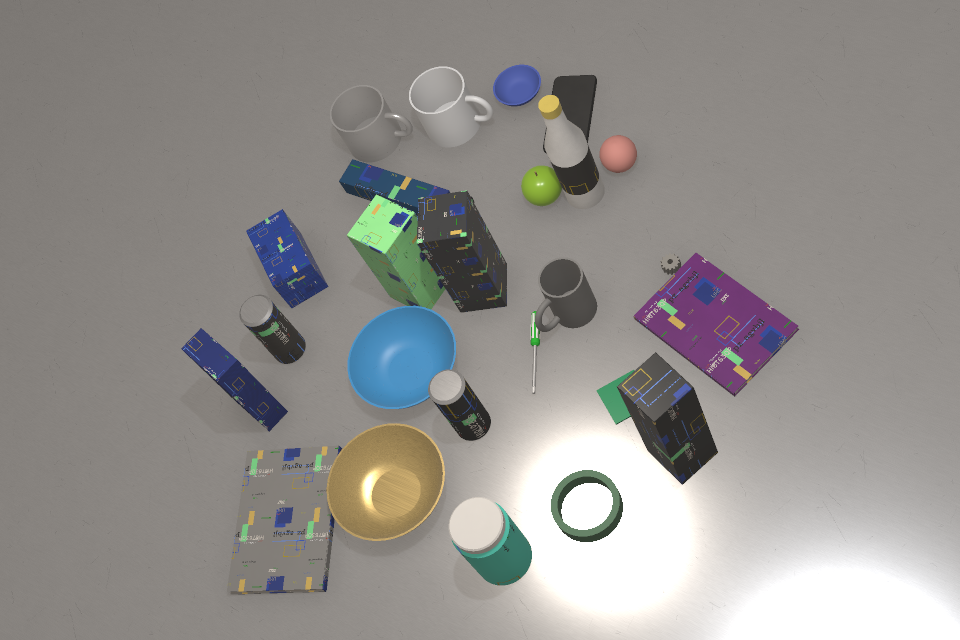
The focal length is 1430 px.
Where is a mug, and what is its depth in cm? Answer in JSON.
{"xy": [440, 96], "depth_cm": 231.9}
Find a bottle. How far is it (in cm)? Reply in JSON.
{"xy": [570, 156], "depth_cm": 204.8}
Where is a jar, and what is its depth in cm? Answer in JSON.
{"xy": [490, 541], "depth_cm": 180.3}
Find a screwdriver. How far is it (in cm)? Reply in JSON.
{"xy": [535, 344], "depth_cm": 206.8}
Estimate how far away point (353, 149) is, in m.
2.308
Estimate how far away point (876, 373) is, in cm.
191.0
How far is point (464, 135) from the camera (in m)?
2.278
